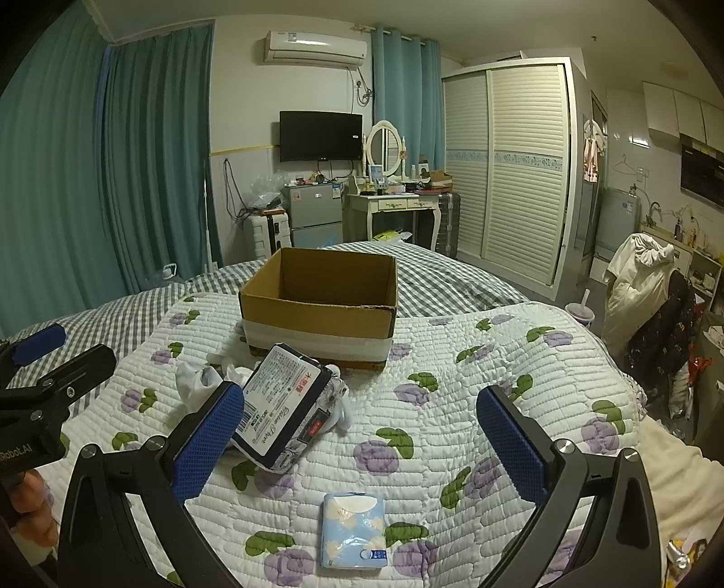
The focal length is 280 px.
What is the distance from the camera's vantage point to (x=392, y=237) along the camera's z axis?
7.661 feet

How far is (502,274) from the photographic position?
7.601 ft

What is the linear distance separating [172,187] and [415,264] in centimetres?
199.7

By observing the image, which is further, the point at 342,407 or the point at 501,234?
the point at 501,234

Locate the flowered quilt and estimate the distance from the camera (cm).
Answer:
(498, 362), 32.6 cm

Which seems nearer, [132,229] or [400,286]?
[400,286]

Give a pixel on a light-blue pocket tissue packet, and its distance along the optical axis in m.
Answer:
[353, 529], 0.174 m

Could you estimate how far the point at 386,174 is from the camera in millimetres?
2325

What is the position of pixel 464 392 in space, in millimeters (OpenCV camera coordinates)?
(128, 110, 315)

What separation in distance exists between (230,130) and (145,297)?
179.3cm

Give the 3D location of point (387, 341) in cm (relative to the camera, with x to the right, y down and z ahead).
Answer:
(3.7, 5.2, 37.7)

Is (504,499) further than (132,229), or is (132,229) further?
(132,229)

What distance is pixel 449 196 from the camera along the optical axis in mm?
2318

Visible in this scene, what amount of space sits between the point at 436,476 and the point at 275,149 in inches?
89.76

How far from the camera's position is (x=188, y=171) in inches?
65.54

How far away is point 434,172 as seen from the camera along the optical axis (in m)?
2.291

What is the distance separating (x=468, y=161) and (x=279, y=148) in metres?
1.737

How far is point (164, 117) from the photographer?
1.337 meters

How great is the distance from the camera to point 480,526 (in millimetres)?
155
